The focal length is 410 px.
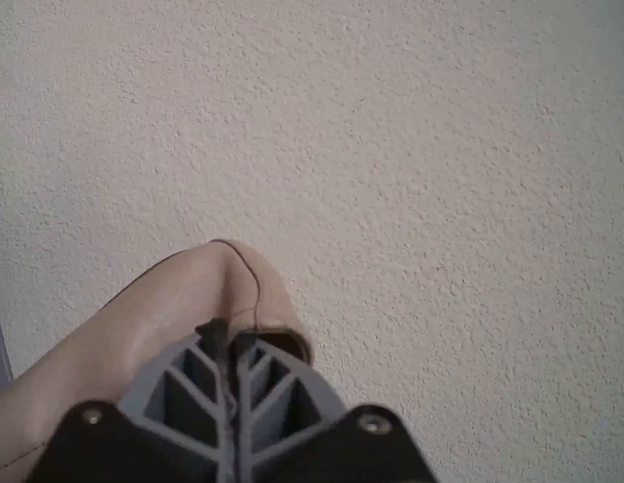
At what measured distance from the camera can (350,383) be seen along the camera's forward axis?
0.793ft

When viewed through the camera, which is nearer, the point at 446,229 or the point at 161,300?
the point at 161,300

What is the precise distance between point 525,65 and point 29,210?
36.0 cm

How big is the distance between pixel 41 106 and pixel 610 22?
43.3cm

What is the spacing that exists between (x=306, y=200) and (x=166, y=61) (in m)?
0.145

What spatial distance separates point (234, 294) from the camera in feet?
0.421

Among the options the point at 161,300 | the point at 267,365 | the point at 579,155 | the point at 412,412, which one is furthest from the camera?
the point at 579,155

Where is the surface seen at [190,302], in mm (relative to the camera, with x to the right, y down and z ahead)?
(-38, 20, 127)

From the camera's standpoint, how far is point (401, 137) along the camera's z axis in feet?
0.863

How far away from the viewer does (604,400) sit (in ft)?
0.793

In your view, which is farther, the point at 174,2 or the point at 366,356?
the point at 174,2

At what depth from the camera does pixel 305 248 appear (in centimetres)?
25.2

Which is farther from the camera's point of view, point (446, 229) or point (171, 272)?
point (446, 229)

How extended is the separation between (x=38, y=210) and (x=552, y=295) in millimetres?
342

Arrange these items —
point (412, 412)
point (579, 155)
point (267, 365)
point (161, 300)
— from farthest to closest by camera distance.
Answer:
1. point (579, 155)
2. point (412, 412)
3. point (161, 300)
4. point (267, 365)

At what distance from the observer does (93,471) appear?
2.27 inches

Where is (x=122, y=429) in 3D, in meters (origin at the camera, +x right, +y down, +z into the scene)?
(-0.034, 0.035, 0.068)

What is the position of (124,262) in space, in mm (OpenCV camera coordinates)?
(-122, 14, 249)

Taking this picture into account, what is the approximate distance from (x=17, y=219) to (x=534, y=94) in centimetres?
36.8

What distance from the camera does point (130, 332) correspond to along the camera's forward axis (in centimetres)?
11.6

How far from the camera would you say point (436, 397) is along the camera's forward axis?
0.241m

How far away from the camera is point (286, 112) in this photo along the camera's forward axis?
265mm

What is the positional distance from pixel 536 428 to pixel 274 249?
7.48 inches
